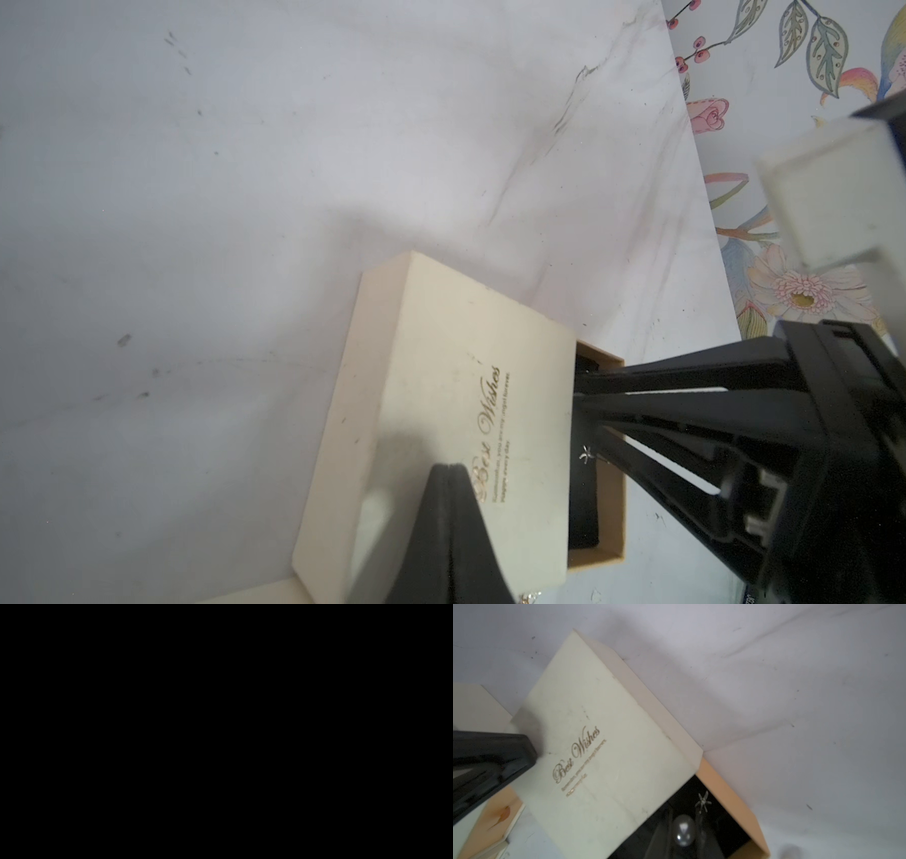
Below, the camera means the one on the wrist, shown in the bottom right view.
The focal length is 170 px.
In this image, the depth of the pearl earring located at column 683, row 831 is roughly 8.7 centimetres.
